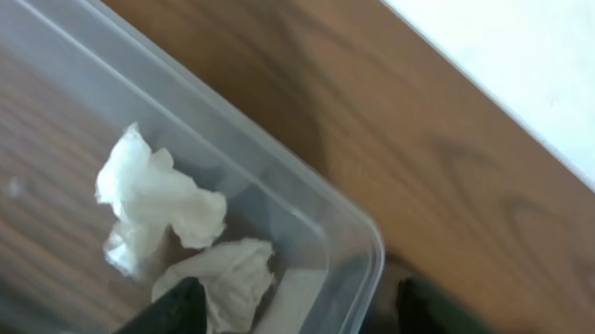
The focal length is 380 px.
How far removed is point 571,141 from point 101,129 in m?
0.437

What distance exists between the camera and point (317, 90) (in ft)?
0.984

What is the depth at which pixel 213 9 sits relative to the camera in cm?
27.9

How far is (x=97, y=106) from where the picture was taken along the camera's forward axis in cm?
22.2

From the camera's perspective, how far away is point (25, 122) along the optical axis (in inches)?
8.14

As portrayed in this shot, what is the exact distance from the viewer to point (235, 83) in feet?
0.891

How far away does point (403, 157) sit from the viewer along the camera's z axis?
0.320 m

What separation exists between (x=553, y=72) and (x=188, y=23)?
0.324 m

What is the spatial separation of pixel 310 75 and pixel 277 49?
32 mm

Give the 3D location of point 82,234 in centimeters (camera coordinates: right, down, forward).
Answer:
(-11.7, 3.6, 20.6)

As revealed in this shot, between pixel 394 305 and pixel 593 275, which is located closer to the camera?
pixel 394 305

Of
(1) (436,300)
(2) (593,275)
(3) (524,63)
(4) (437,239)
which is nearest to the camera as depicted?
(1) (436,300)

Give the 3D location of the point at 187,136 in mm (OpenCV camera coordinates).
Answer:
(-55, -16, 191)

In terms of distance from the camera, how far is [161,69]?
0.514ft

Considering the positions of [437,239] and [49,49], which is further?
[437,239]

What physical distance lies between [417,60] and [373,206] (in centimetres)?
15.6

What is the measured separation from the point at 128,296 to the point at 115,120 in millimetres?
101

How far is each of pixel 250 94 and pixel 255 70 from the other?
2.0cm

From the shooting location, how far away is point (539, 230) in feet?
1.207

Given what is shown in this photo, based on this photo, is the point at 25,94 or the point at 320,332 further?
the point at 25,94

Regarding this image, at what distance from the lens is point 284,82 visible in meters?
0.289

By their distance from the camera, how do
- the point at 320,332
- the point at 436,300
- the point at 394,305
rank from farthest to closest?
the point at 394,305 → the point at 320,332 → the point at 436,300

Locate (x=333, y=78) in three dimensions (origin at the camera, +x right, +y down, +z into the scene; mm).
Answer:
(29, -72, 310)
